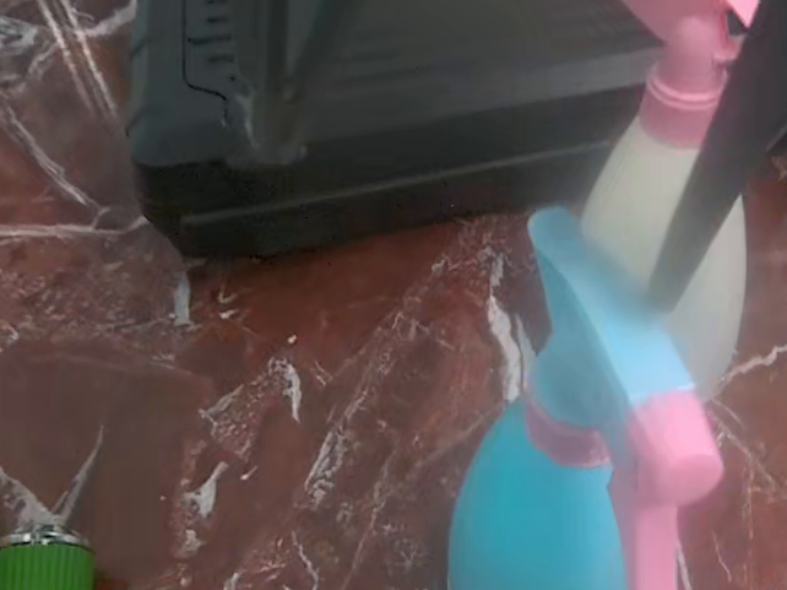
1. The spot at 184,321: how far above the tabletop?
0 centimetres
